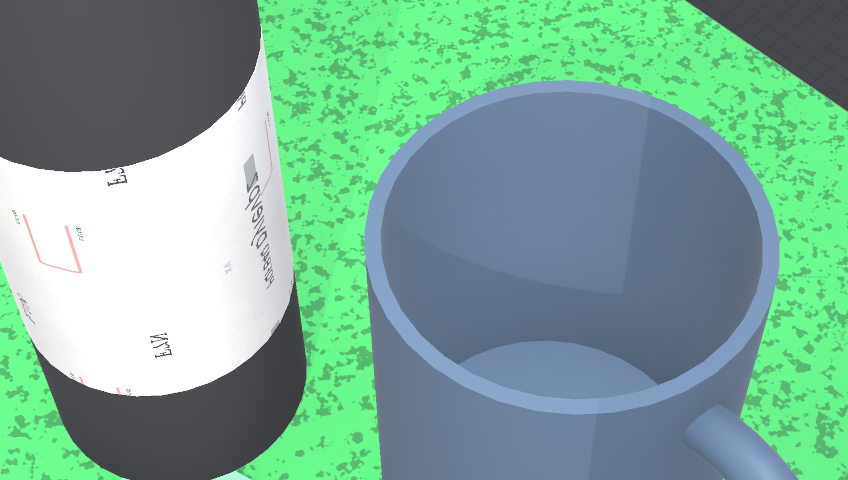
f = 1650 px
Operator: The point at (216,130) — depth?
A. 29.3 centimeters
B. 20.8 centimeters
C. 41.3 centimeters
D. 14.7 centimeters
Robot: A. 29.3 centimeters
Operator: camera to the point at (662,445) distance pls
A. 29.5 centimeters
B. 53.8 centimeters
Robot: A. 29.5 centimeters
Operator: In this picture, how far from the camera is the point at (567,266)?
A. 54.5 centimeters
B. 80.4 centimeters
C. 37.0 centimeters
Robot: C. 37.0 centimeters
Operator: From this vantage point, how far off is the point at (255,420)?
A. 18.4 centimeters
B. 9.1 centimeters
C. 74.6 centimeters
D. 37.0 centimeters
Robot: D. 37.0 centimeters
